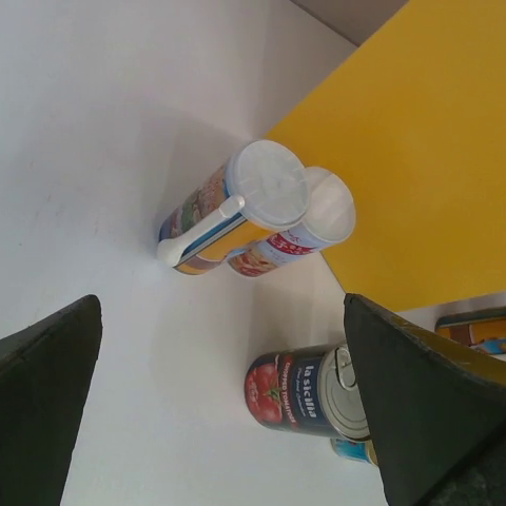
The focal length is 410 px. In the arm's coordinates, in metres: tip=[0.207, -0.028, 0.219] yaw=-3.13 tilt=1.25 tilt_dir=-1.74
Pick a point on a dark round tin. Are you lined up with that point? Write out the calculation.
Dark round tin: pixel (300, 390)
Spot straight below the gripper: (98, 353)
Error right in the image ≈ 0.138 m
Error up in the image ≈ -0.030 m
Image right, in the arm's axes = (cos(yaw), sin(yaw)) = (cos(-3.13), sin(-3.13)) = (-1.000, -0.012)
Image up, in the arm's axes = (-sin(yaw), cos(yaw)) = (0.012, -1.000)
Move = error right × image right + error up × image up = 0.138 × (-1.000, -0.012) + (-0.030) × (0.012, -1.000) = (-0.138, 0.028) m
Goal = tip + move = (0.207, -0.028) + (-0.138, 0.028) = (0.069, 0.000) m
Length of the move = √((-0.138)² + 0.028²) = 0.141 m
Lined up (within 0.02 m)? 0.141 ≥ 0.02, so no
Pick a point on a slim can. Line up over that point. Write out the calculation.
Slim can: pixel (328, 221)
Spot straight below the gripper: (98, 353)
Error right in the image ≈ 0.146 m
Error up in the image ≈ 0.098 m
Image right, in the arm's axes = (cos(yaw), sin(yaw)) = (cos(-3.13), sin(-3.13)) = (-1.000, -0.012)
Image up, in the arm's axes = (-sin(yaw), cos(yaw)) = (0.012, -1.000)
Move = error right × image right + error up × image up = 0.146 × (-1.000, -0.012) + 0.098 × (0.012, -1.000) = (-0.145, -0.100) m
Goal = tip + move = (0.207, -0.028) + (-0.145, -0.100) = (0.062, -0.128) m
Length of the move = √((-0.145)² + (-0.100)²) = 0.176 m
Lined up before the move (within 0.02 m)? 0.176 ≥ 0.02, so no
